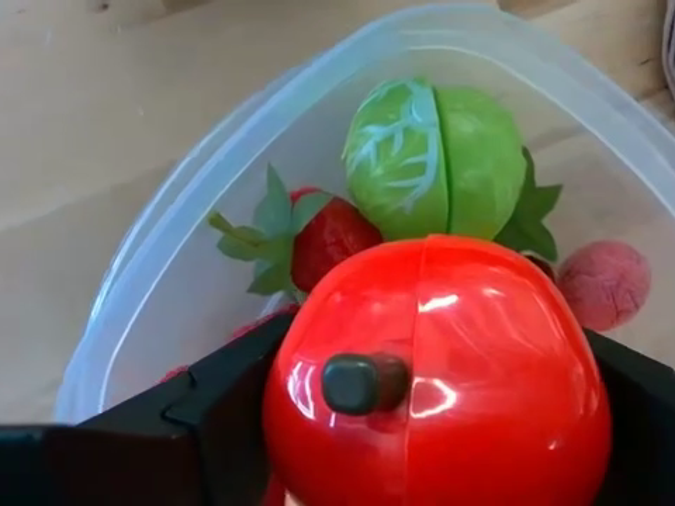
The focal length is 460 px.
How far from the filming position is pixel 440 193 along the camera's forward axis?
0.349 feet

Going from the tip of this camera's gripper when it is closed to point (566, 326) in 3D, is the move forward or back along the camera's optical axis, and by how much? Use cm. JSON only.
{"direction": "back", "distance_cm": 4.1}

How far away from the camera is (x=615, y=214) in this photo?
17.0 cm

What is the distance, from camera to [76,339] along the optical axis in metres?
0.155

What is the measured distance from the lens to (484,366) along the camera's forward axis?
0.061 metres

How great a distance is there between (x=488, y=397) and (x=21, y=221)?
6.23 inches

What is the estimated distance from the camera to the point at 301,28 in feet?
0.549

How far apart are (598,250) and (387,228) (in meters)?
0.084

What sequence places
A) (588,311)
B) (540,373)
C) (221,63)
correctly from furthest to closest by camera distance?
(221,63) → (588,311) → (540,373)

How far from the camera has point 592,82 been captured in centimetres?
17.4

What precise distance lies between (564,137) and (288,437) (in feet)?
0.525

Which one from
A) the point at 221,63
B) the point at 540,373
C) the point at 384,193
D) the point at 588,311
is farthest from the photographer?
the point at 221,63

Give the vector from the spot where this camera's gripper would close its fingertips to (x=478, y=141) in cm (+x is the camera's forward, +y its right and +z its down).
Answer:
(0.2, 1.4, -4.8)

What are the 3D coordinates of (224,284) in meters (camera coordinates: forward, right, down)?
(0.150, -0.036, 0.010)

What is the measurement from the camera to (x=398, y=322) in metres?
0.066

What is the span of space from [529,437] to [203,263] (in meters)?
0.115

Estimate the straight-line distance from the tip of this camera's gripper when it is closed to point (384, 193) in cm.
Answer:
3.6

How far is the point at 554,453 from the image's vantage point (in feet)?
0.191

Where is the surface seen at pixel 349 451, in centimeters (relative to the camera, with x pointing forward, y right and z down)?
(6.3, 0.2, 2.8)

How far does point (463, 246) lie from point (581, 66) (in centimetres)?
14.6

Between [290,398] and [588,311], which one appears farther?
[588,311]

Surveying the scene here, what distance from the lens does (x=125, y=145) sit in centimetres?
16.1

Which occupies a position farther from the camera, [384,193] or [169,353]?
[169,353]

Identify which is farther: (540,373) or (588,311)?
(588,311)

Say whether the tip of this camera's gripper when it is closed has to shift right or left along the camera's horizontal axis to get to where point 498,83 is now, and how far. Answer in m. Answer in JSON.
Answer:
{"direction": "right", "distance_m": 0.041}

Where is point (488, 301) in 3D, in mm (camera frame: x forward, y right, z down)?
(65, 22, 7)

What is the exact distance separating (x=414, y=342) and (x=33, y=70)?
16.3cm
